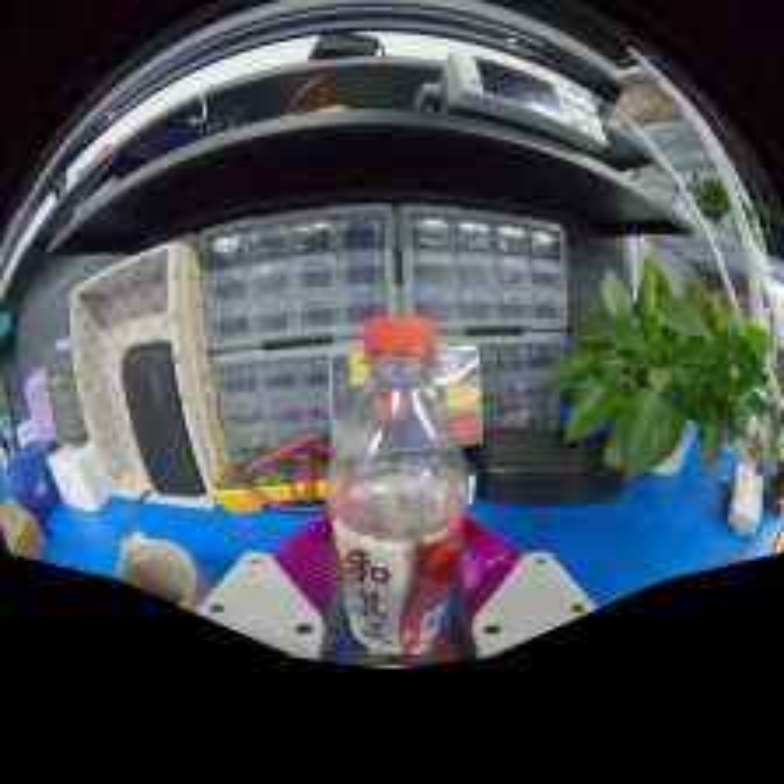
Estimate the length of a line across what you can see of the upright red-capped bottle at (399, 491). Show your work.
True span ~ 4.8 cm
Opposite edges: (330, 491), (467, 491)
Span in pixels = 467 - 330 = 137 px
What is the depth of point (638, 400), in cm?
24.4
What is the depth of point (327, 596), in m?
0.075
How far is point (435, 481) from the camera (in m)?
0.096
